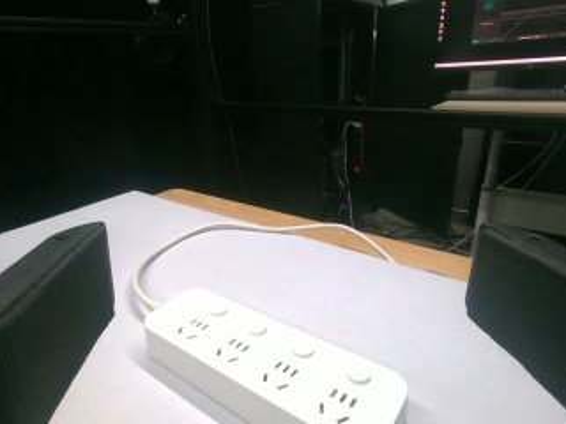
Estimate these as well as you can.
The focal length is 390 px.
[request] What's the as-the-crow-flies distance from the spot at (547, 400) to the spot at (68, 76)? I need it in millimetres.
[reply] 1263 mm.
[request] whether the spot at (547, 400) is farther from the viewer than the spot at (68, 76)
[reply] No.
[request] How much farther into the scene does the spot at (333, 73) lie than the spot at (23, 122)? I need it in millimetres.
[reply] 1088 mm.
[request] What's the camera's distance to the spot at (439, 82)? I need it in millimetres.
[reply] 1620 mm.
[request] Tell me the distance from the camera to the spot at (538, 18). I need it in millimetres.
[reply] 1364 mm.
